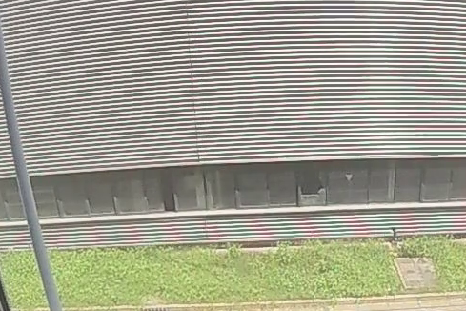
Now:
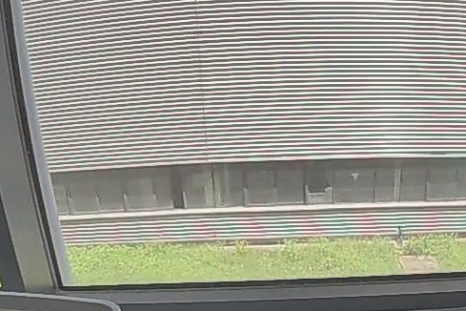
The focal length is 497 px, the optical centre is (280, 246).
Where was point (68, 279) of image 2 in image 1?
out of view
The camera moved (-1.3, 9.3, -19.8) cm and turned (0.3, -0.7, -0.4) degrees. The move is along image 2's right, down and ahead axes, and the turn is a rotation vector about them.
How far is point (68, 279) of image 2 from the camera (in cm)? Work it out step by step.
In image 1: out of view, so can't triangulate
Depth: about 124.2 cm
